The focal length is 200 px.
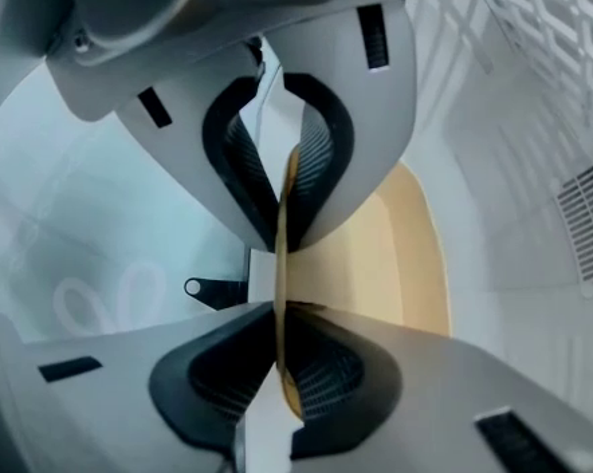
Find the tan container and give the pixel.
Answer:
(400, 251)

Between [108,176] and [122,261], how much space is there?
83 millimetres

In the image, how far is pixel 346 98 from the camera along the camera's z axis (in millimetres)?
59

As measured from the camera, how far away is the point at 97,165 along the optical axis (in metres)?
0.13

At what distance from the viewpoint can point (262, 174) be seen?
0.10 meters

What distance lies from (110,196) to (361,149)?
0.667 ft

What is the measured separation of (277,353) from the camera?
0.09 metres

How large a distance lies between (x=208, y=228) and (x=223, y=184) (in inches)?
3.75

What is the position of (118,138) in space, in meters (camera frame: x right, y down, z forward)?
(-0.179, -0.092, 0.144)

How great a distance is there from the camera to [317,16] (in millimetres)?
37

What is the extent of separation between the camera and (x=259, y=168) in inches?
3.99

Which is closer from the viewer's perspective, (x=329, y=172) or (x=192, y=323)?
(x=192, y=323)

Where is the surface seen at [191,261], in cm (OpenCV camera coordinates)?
(-8.8, 2.4, 15.9)

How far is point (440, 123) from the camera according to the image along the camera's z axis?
187 millimetres

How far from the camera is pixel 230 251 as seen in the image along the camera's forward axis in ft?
0.56

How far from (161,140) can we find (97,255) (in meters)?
0.14

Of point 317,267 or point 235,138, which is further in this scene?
point 317,267

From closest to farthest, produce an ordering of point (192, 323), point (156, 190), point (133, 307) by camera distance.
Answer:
point (192, 323), point (133, 307), point (156, 190)
